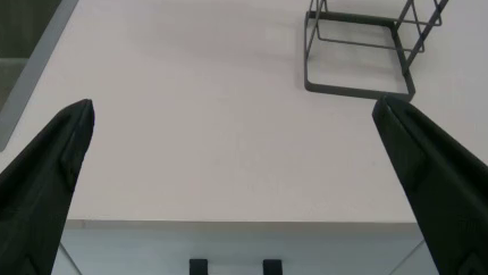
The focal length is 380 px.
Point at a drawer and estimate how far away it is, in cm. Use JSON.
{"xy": [132, 256], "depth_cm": 40.1}
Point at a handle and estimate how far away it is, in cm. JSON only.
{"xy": [196, 264], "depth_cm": 41.2}
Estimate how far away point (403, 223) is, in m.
0.32
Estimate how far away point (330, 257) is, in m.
0.41
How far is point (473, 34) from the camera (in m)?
0.50
